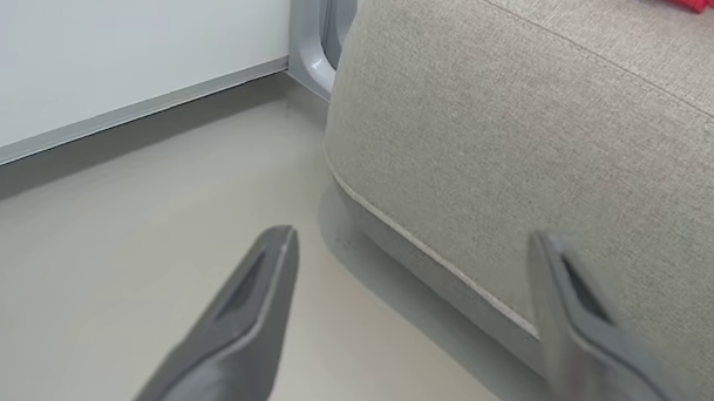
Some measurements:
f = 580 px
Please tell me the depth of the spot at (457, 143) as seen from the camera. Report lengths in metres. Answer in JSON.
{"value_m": 0.423}

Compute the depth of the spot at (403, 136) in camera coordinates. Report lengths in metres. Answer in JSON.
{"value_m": 0.459}

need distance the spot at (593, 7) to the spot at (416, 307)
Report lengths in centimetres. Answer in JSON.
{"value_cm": 33.5}

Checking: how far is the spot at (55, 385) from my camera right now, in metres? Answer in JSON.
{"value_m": 0.480}

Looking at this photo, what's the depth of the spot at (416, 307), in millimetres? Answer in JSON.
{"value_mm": 587}

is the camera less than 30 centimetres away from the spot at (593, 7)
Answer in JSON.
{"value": false}

